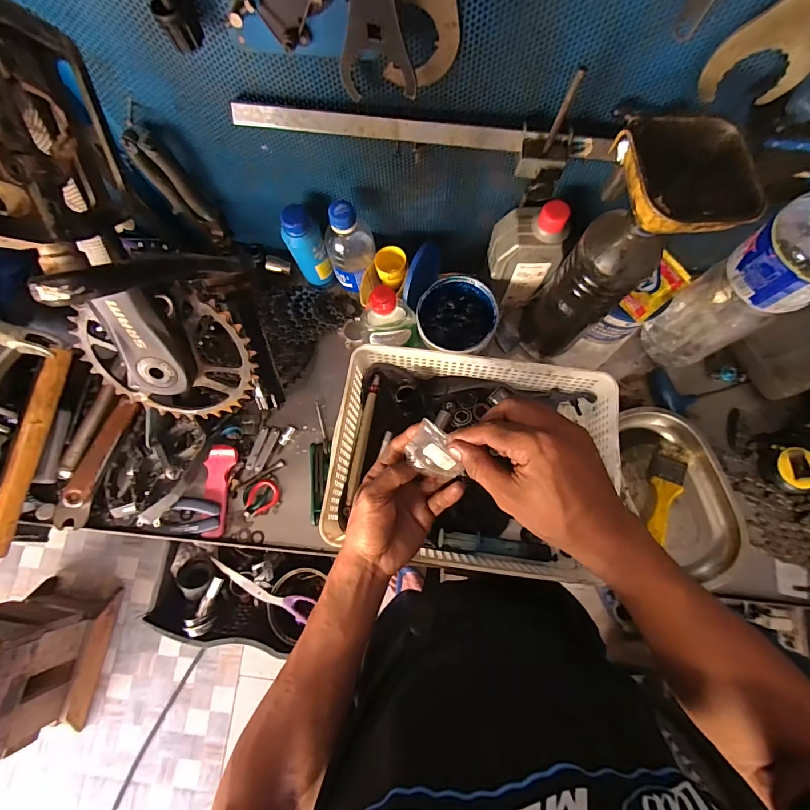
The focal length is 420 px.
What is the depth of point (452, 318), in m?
0.513
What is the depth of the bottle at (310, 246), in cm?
55.5
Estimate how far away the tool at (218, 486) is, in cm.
55.7
